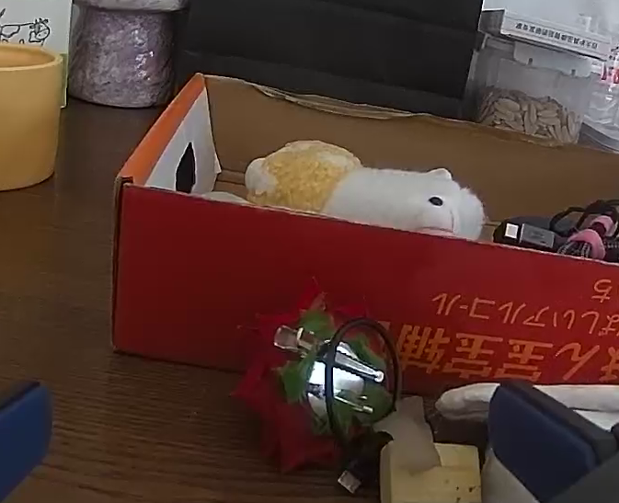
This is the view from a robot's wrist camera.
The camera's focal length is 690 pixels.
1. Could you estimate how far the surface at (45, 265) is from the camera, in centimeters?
31.5 cm.
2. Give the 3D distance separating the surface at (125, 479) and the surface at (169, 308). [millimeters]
71 mm.
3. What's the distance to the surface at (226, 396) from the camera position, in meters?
0.251 m.
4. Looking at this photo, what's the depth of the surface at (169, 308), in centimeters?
25.1 cm.
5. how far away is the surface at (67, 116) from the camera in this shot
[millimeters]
556 mm.
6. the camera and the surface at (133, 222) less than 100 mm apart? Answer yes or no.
No.
